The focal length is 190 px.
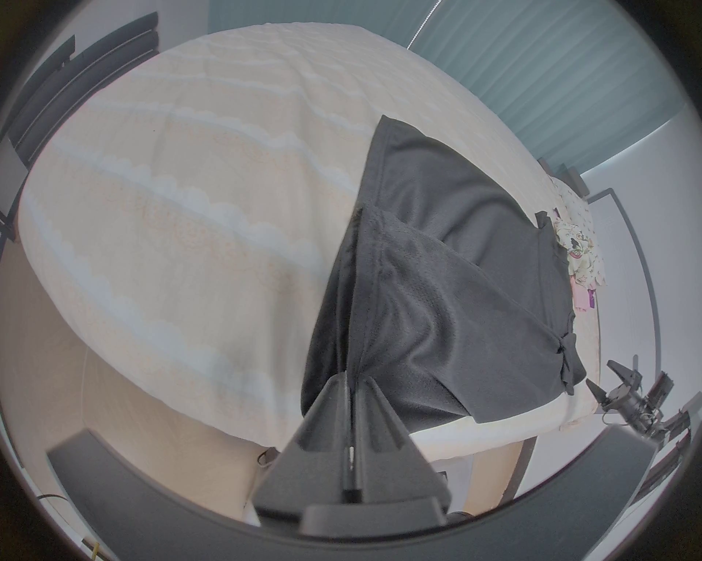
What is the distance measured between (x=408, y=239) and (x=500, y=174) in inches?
13.73

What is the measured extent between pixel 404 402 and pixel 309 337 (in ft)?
0.244

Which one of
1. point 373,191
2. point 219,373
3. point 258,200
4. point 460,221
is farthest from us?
point 460,221

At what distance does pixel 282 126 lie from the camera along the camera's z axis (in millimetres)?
127

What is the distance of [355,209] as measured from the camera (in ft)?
0.432

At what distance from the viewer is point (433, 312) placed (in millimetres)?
123

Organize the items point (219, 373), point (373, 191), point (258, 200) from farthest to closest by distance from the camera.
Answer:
point (373, 191) → point (258, 200) → point (219, 373)

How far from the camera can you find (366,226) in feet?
0.401

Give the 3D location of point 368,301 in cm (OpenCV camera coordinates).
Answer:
(1.1, 1.2, 11.0)

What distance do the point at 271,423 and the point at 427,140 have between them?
0.277 m

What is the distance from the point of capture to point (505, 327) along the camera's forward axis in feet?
0.520

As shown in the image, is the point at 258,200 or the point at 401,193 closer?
the point at 258,200

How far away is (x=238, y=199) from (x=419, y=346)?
0.489 feet

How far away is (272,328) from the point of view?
0.094 metres

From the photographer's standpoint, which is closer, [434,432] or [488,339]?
[434,432]

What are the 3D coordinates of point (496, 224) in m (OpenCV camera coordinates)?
(0.181, -0.070, 0.193)

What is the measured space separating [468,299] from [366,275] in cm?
9.8

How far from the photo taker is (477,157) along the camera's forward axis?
254 mm

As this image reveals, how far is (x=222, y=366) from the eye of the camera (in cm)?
8.1

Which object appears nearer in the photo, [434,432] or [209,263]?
[209,263]

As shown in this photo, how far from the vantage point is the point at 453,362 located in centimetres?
12.4

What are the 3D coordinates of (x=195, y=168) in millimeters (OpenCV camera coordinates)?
(-105, -77, 95)

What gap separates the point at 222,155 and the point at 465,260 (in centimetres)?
20.8
